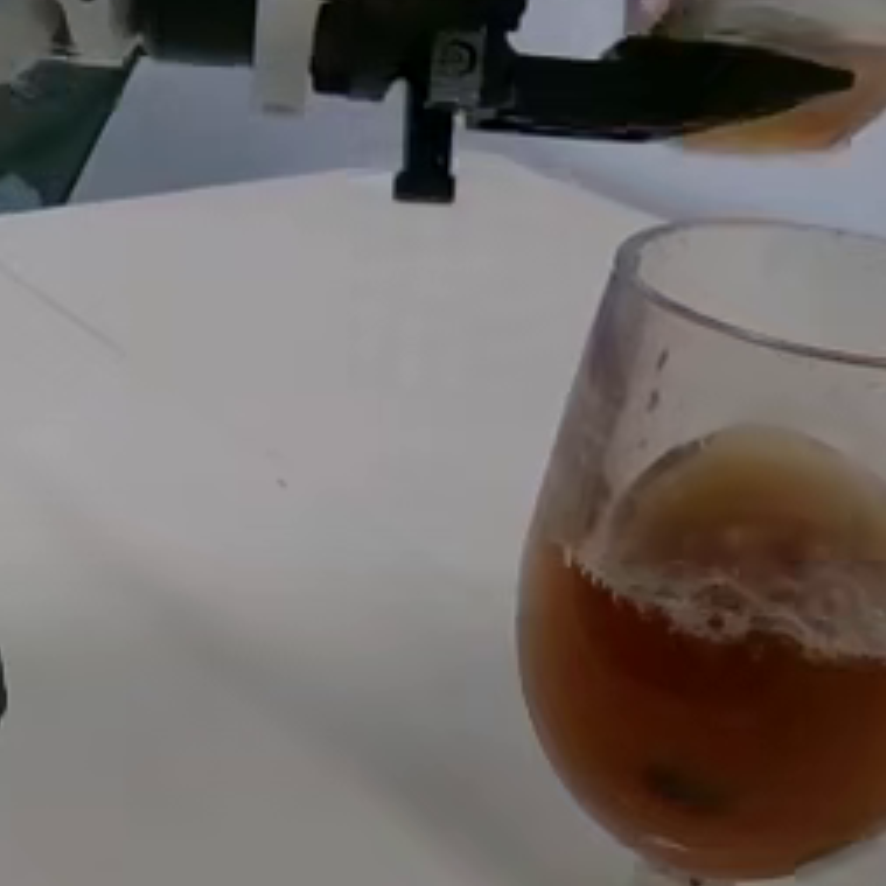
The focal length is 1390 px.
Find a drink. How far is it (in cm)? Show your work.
Position in the image: (723, 649)
Edge pixels: (654, 470), (830, 852)
Apparent size = √((830 - 654)² + (852 - 470)²) = 421 px
Physical size ≈ 5.8 cm
Distance = focal length × physical size / apparent size = 1390 × 5.8 / 421 = 19.1 cm
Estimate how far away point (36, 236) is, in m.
0.764
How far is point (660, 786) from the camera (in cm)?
19.1
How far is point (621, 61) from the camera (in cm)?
24.0
